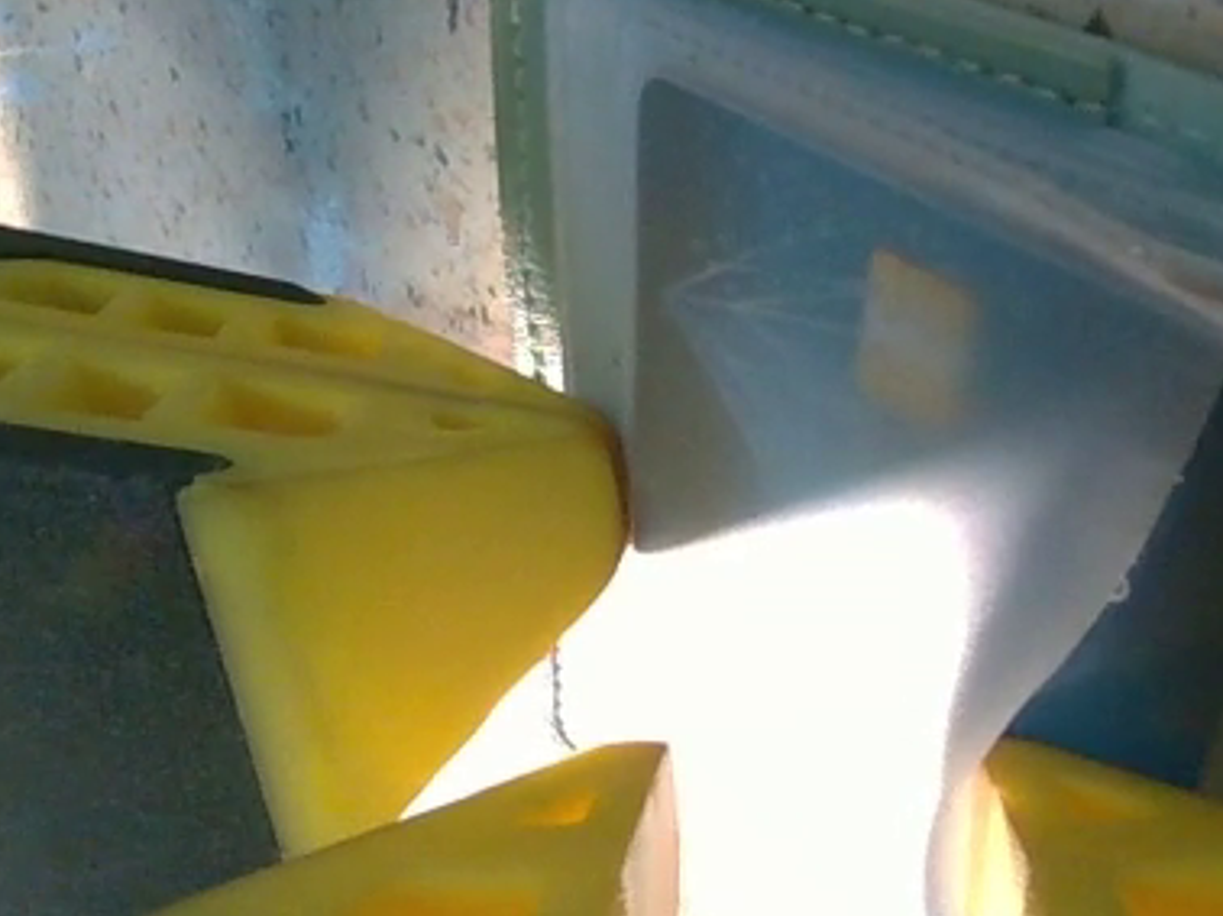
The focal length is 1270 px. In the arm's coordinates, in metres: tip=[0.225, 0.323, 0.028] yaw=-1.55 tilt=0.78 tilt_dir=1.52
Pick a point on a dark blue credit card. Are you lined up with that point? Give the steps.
Dark blue credit card: at (1185, 551)
Going straight down, the gripper lands at: (910, 734)
Error right in the picture ~ 0.021 m
Error up in the picture ~ 0.027 m
Picture right, in the arm's axes = (cos(yaw), sin(yaw)) = (cos(-1.55), sin(-1.55)) = (0.021, -1.000)
Picture up, in the arm's axes = (-sin(yaw), cos(yaw)) = (1.000, 0.021)
Move = error right * picture right + error up * picture up = 0.021 * (0.021, -1.000) + 0.027 * (1.000, 0.021) = (0.027, -0.020) m
New position = tip + move = (0.225, 0.323) + (0.027, -0.020) = (0.252, 0.303) m
Length of the move = sqrt(0.027**2 + (-0.020)**2) = 0.034 m
Lined up (within 0.02 m)? 0.034 >= 0.02, so no
